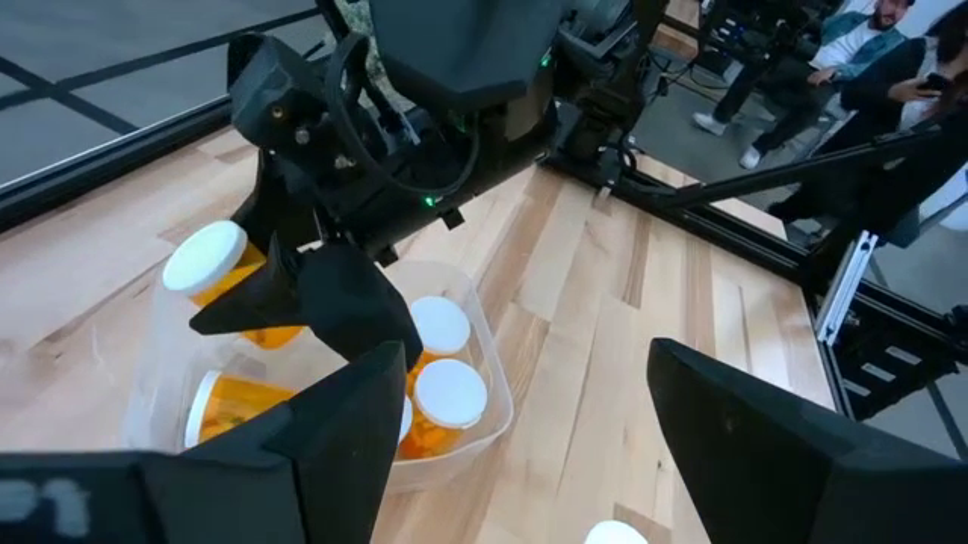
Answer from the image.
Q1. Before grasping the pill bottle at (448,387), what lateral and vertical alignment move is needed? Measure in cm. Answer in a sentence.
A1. Relative to where the gripper currently aims, the pill bottle at (448,387) lies 3.5 centimetres to the left and 11.1 centimetres down.

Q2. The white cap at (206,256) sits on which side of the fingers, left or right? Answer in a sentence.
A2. The white cap at (206,256) is positioned to the gripper's left.

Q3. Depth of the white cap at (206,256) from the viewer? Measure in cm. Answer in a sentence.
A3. The white cap at (206,256) lies at roughly 24.6 centimetres from the camera.

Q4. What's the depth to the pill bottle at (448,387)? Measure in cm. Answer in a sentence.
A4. From where the picture was taken, the pill bottle at (448,387) is about 30.0 centimetres away.

